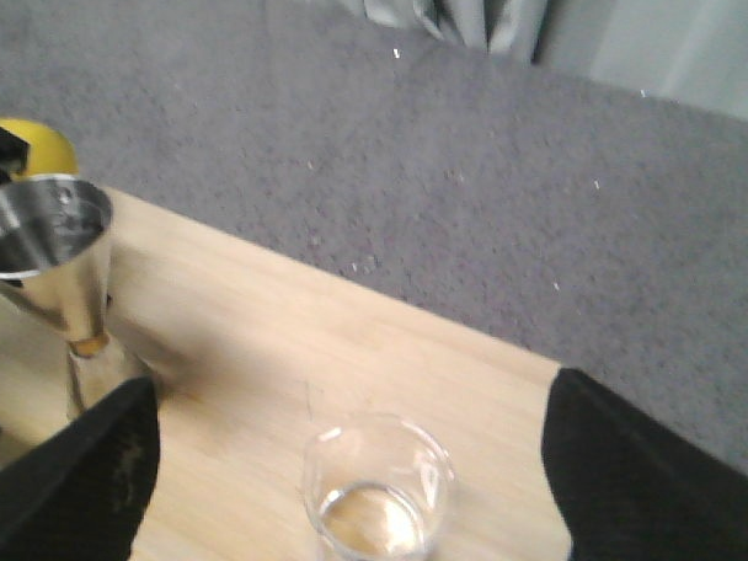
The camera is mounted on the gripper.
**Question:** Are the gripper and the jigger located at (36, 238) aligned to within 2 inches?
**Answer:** no

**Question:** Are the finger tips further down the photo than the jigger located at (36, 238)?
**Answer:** yes

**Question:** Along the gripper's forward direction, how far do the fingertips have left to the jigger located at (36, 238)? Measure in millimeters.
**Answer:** roughly 85 millimeters

